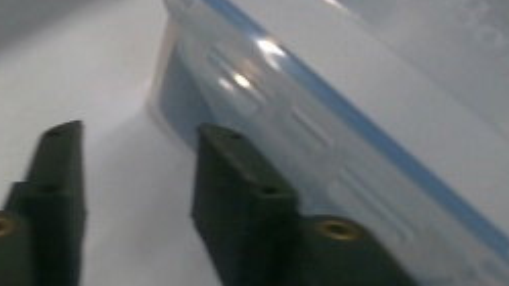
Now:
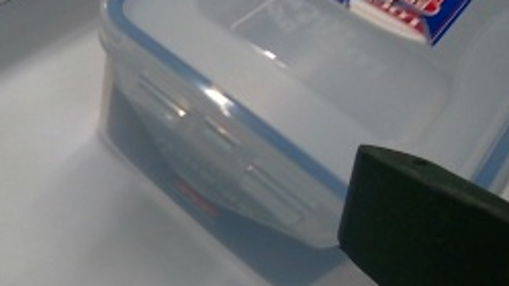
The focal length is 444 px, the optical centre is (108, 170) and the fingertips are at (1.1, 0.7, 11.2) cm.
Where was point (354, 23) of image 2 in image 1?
out of view
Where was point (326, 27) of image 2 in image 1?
out of view
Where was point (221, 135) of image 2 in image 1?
[310, 130]
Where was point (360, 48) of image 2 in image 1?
[495, 26]
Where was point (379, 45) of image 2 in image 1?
out of view
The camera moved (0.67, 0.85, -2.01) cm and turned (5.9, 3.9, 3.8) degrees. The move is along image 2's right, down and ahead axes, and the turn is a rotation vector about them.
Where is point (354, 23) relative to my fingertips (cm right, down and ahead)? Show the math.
Same point in image 1: out of view, so can't triangulate
Depth ≈ 14.7 cm
Right of the camera = (x − centre x) × depth ÷ focal length = (354 − 108) × 14.7 ÷ 444 = 8.1 cm
Down from the camera = (y − centre y) × depth ÷ focal length = (23 − 170) × 14.7 ÷ 444 = -4.9 cm
Offset = (right, down, depth) − fingertips = (8.1, -4.9, 14.7) − (1.1, 0.7, 11.2) = (7.0, -5.6, 3.5) cm
Is that point where the fingertips would close? no
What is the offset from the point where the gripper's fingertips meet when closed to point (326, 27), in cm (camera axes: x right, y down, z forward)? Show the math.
Same point in image 1: out of view, so can't triangulate
Depth ≈ 14.5 cm
Right of the camera = (x − centre x) × depth ÷ focal length = (326 − 108) × 14.5 ÷ 444 = 7.1 cm
Down from the camera = (y − centre y) × depth ÷ focal length = (27 − 170) × 14.5 ÷ 444 = -4.7 cm
Offset = (right, down, depth) − fingertips = (7.1, -4.7, 14.5) − (1.1, 0.7, 11.2) = (6.0, -5.4, 3.3) cm
Is that point where the fingertips would close? no
